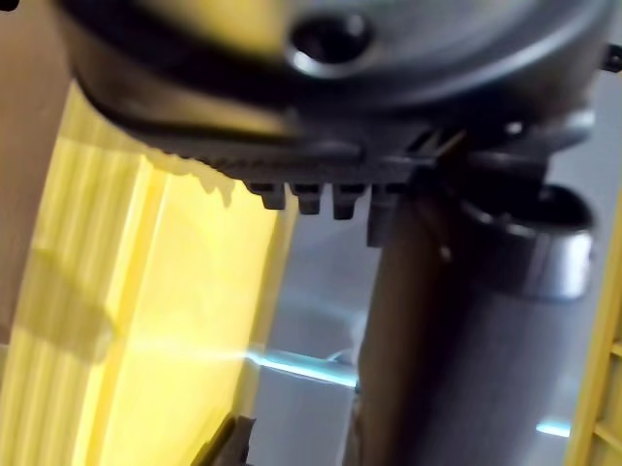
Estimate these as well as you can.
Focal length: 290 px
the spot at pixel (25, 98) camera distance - 12 in.
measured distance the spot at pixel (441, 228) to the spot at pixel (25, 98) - 19 in.
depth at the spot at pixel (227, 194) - 9 in.
